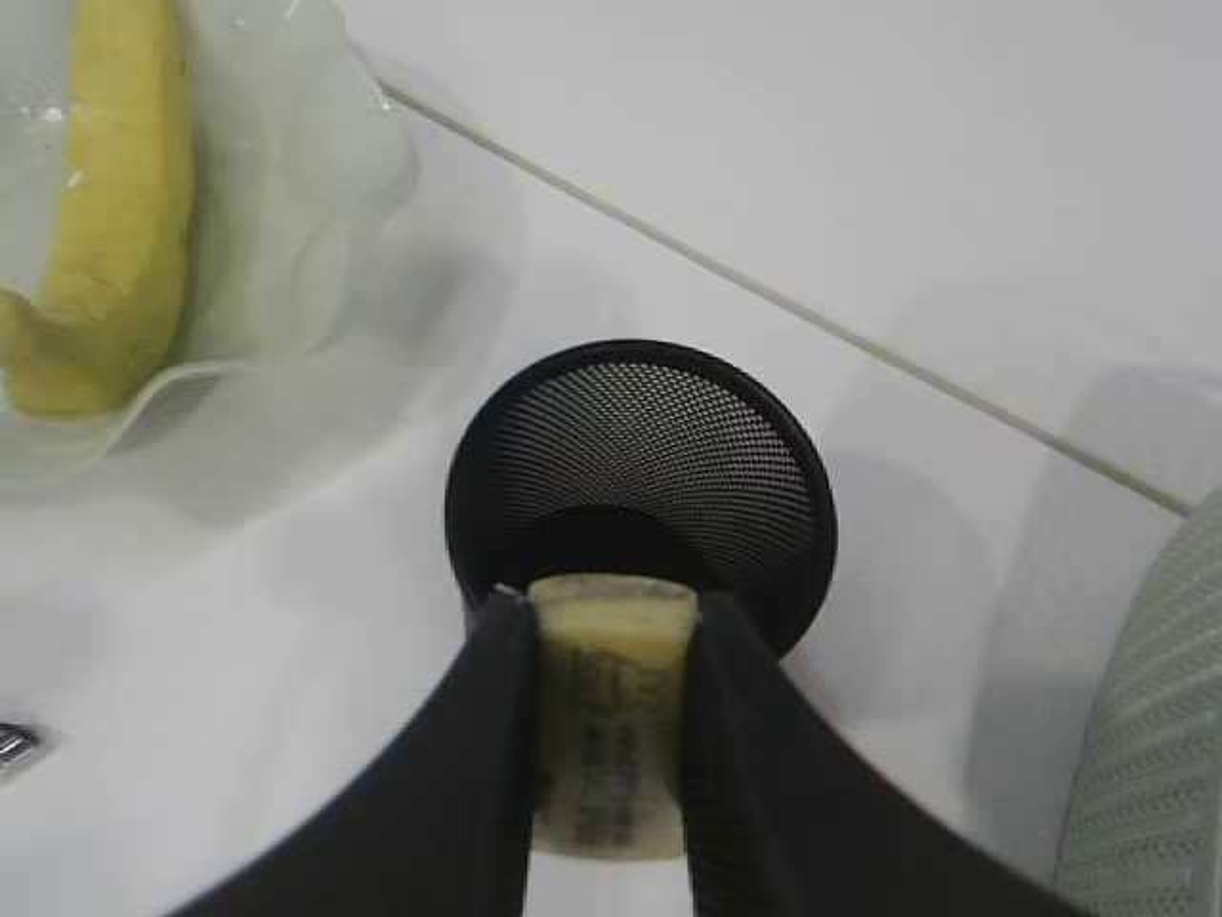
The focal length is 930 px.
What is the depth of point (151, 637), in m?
0.278
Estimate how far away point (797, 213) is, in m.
0.380
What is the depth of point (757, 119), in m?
0.404
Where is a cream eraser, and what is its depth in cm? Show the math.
Pixel: (611, 717)
Edge pixels: (612, 575), (612, 860)
Size in the image = 860 − 575 = 285 px
Real size ≈ 3.3 cm
Distance from the camera = focal length × real size / size in the image = 930 × 3.3 / 285 = 10.8 cm
